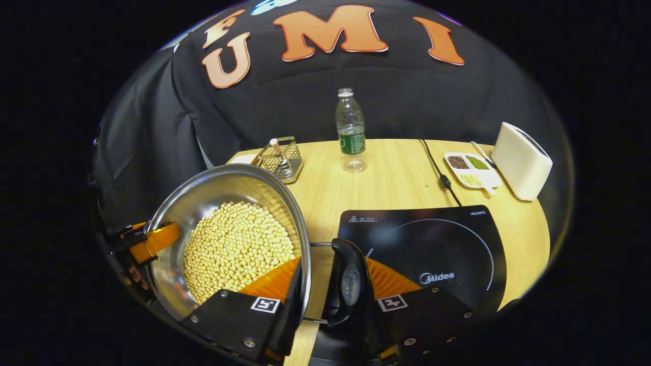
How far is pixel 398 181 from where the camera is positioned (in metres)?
0.362

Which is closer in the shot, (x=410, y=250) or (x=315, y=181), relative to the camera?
(x=410, y=250)

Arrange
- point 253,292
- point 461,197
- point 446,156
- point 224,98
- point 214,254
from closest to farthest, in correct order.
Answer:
point 253,292 → point 214,254 → point 461,197 → point 446,156 → point 224,98

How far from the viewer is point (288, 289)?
81mm

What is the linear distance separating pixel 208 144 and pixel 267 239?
85.0cm

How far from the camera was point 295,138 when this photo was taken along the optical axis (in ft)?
2.255

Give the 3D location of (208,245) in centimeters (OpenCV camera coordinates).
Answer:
(-17.7, 9.9, 18.1)

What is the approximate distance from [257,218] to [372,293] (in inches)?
7.05

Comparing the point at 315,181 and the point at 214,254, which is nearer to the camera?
the point at 214,254

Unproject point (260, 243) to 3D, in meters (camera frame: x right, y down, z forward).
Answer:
(-0.083, 0.079, 0.181)

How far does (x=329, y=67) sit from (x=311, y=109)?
0.207 m

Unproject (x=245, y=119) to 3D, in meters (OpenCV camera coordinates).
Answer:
(-0.384, -0.361, 0.638)

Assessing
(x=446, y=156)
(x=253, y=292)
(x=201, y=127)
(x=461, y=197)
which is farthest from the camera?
(x=201, y=127)

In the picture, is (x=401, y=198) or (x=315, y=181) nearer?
(x=401, y=198)

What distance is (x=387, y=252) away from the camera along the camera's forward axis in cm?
19.2

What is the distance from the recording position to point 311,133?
655mm

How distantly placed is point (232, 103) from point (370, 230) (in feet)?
2.611

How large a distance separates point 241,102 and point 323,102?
0.376 metres

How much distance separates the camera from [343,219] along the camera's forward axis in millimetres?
253

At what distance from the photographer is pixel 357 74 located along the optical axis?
42.1 centimetres

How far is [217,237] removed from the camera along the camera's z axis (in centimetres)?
19.0

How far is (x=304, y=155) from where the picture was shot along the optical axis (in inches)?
21.22

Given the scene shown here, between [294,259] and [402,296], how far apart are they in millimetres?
94
